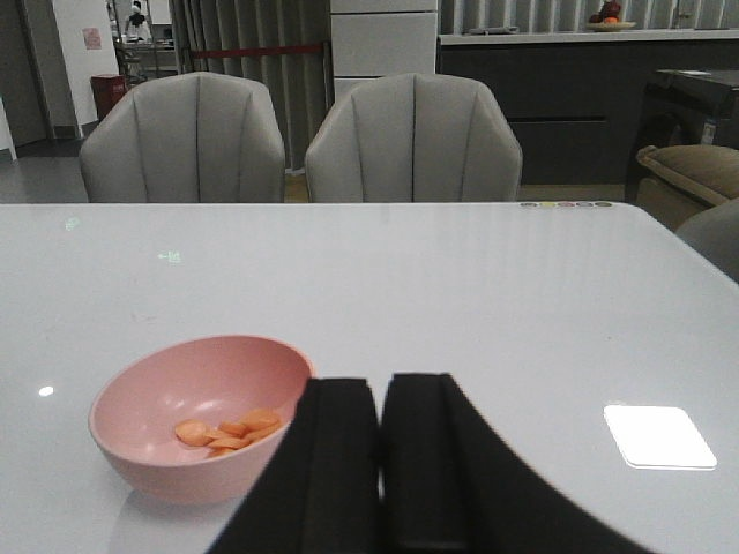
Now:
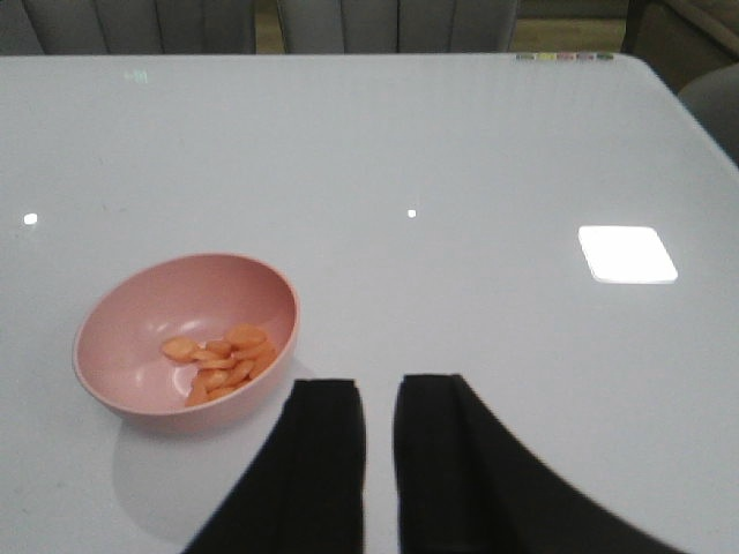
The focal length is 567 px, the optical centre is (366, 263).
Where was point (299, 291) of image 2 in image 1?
hidden
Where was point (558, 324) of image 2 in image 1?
[578, 419]
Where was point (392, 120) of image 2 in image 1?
[407, 250]
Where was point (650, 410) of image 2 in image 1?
[683, 500]
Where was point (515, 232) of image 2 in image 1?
[528, 339]
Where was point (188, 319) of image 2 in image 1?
[204, 400]
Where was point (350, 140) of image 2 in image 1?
[368, 264]
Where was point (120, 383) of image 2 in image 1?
[130, 454]
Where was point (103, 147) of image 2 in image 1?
[139, 269]
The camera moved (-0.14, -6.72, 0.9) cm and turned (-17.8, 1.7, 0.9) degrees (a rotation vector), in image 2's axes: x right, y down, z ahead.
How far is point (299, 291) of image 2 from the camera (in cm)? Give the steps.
In image 1: hidden, so can't triangulate
Estimated depth ≈ 45.1 cm
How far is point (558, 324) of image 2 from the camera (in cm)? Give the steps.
In image 1: (578, 419)
Lens distortion: small
Without the rotation = (578, 419) rotated by (17.8, -1.7, -0.9) degrees = (553, 235)
Parallax in y = 235 - 324 = -89 px
Pixels from centre = 235 - 263 = -28 px
Depth = (focal length * move down - pixels from centre * move ahead) / parallax = (567 * (-6.72) - (-28) * 0.9) / (-89) = (-3810.24 - (-25.2)) / (-89) = -3785.04 / (-89) = 42.5 cm
